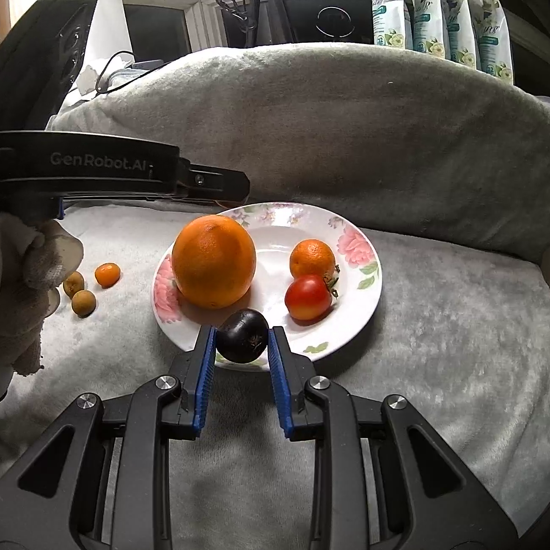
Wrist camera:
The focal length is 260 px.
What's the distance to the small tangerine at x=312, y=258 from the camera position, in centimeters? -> 18.7 cm
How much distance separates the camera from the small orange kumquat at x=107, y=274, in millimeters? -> 248 mm
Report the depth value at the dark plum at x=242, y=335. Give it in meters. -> 0.114 m
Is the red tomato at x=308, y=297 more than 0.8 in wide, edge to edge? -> yep
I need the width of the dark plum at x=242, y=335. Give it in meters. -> 0.027 m
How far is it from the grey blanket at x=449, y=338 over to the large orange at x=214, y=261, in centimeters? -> 18.5 cm
